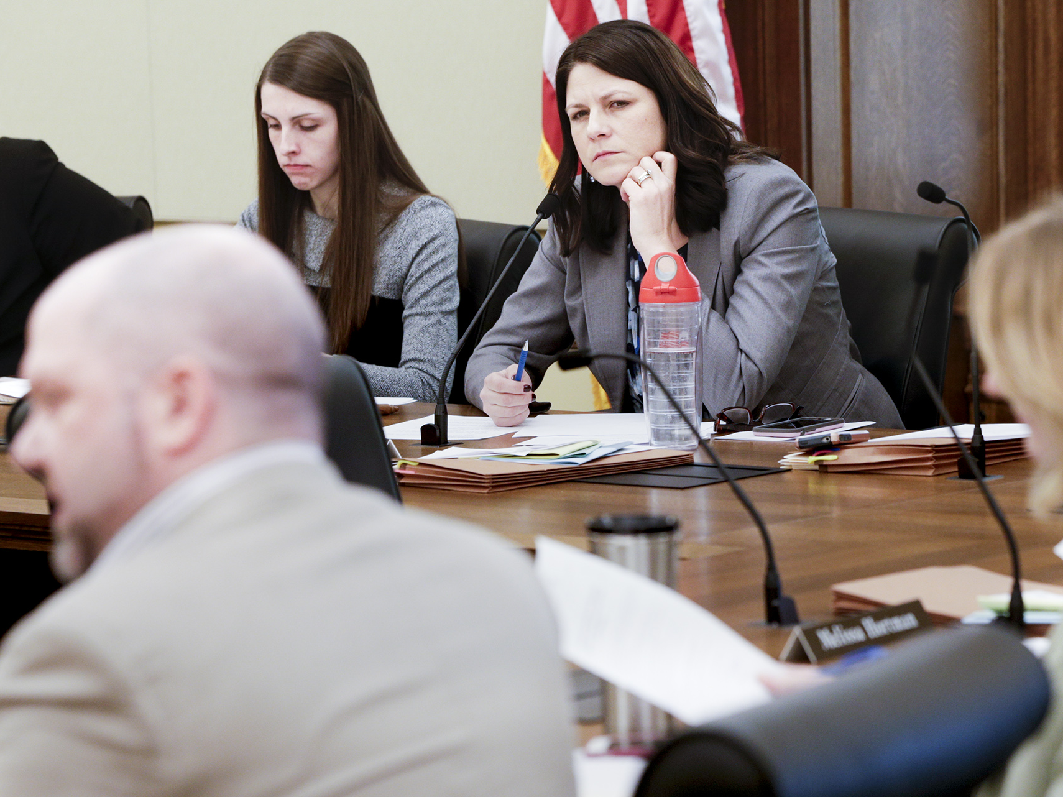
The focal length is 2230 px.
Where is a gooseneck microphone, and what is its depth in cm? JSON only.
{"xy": [973, 358], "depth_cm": 269.8}
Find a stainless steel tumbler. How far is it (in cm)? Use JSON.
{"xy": [659, 567], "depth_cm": 198.0}
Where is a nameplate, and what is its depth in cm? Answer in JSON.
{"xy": [854, 632], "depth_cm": 209.4}
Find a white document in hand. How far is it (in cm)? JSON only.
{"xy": [649, 638], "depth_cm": 184.5}
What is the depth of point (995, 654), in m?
1.638
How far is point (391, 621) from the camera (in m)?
1.534
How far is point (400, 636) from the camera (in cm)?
153.2
